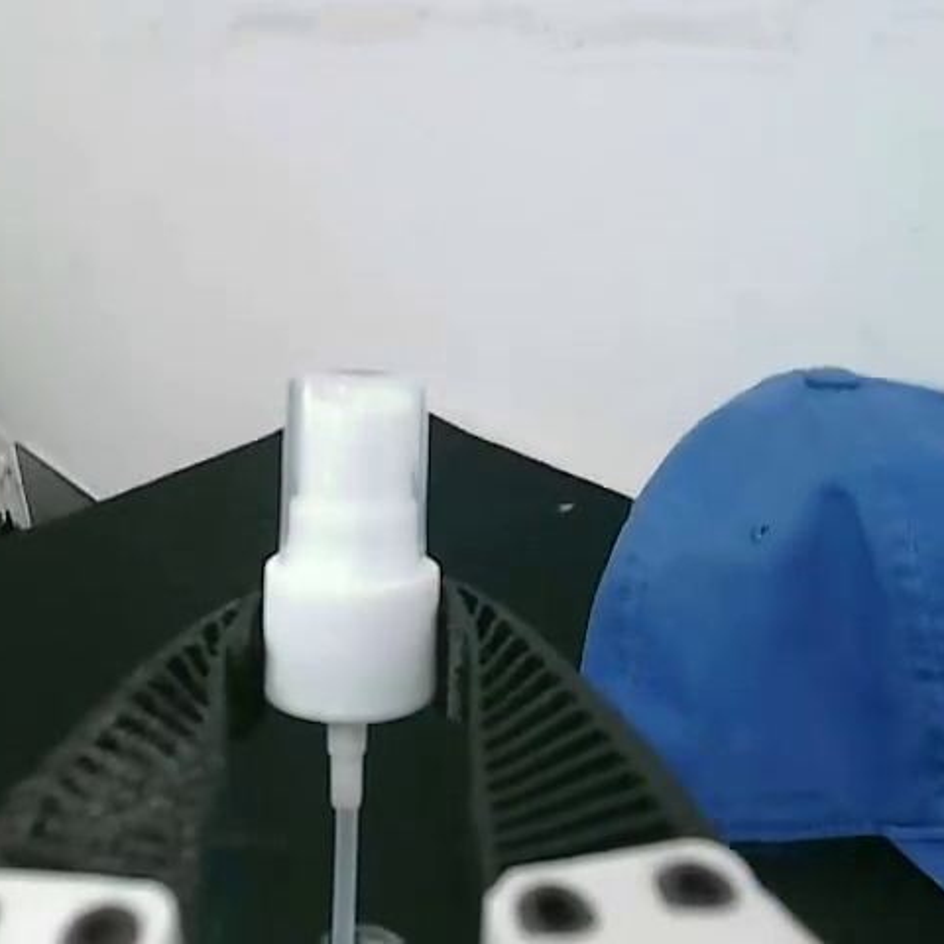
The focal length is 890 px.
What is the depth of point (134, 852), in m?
0.08
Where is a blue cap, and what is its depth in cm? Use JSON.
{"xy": [828, 612], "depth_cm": 23.5}
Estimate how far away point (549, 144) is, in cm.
44.5
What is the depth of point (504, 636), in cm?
12.0
